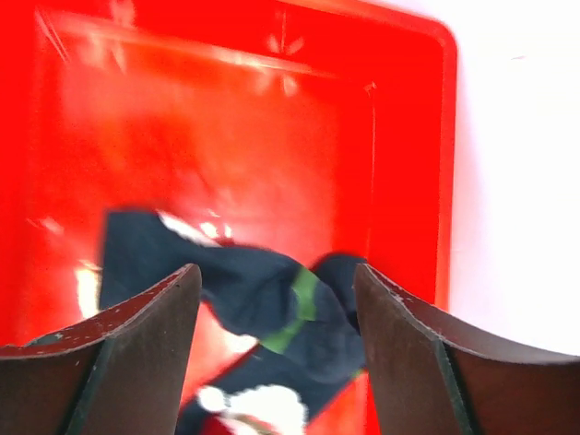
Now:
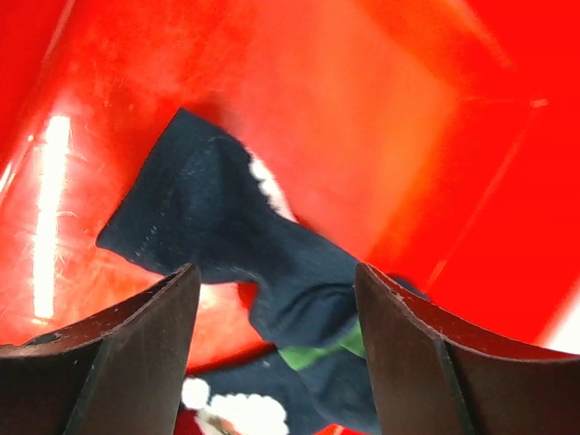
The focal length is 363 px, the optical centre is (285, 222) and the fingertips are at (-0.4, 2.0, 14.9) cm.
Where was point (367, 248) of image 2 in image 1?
[295, 243]
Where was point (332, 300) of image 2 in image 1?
[276, 288]
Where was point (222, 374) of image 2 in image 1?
[227, 377]
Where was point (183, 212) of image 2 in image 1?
[139, 269]
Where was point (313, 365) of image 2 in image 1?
[291, 344]
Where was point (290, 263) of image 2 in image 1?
[230, 275]
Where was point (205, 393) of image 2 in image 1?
[220, 397]
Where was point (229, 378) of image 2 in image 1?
[233, 378]
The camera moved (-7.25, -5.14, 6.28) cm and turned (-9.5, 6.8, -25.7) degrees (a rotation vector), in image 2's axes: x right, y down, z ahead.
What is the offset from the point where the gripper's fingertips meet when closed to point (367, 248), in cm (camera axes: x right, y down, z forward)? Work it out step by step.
Same point in image 1: (295, 243)
Lens distortion: small
Without the rotation = (295, 243) rotated by (9.5, -6.8, 25.7) degrees = (256, 177)
Disparity in x = 256 - 367 = -111 px
Pixels from centre = 256 - 285 = -29 px
Depth = (focal length · move right - pixels from centre · move ahead) / disparity = (363 · (-7.25) - (-29) · 6.28) / (-111) = (-2631.75 - (-182.12)) / (-111) = -2449.63 / (-111) = 22.1 cm
Right of the camera = (x - centre x) · depth / focal length = (367 - 285) · 22.1 / 363 = 5.0 cm
Down from the camera = (y - centre y) · depth / focal length = (248 - 222) · 22.1 / 363 = 1.6 cm
Offset = (right, down, depth) - fingertips = (5.0, 1.6, 22.1) - (-0.4, 2.0, 14.9) = (5.4, -0.4, 7.2) cm
If I closed now, would that point be between the fingertips? no
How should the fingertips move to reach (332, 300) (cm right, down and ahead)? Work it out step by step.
Same point in image 1: (276, 288)
Lens distortion: small
Without the rotation = (276, 288) rotated by (9.5, -6.8, 25.7) degrees = (220, 210)
Disparity in x = 220 - 332 = -112 px
Pixels from centre = 220 - 285 = -65 px
Depth = (focal length · move right - pixels from centre · move ahead) / disparity = (363 · (-7.25) - (-65) · 6.28) / (-112) = (-2631.75 - (-408.2)) / (-112) = -2223.55 / (-112) = 19.9 cm
Right of the camera = (x - centre x) · depth / focal length = (332 - 285) · 19.9 / 363 = 2.6 cm
Down from the camera = (y - centre y) · depth / focal length = (300 - 222) · 19.9 / 363 = 4.3 cm
Offset = (right, down, depth) - fingertips = (2.6, 4.3, 19.9) - (-0.4, 2.0, 14.9) = (3.0, 2.3, 5.0) cm
If I closed now, would that point be between the fingertips? no
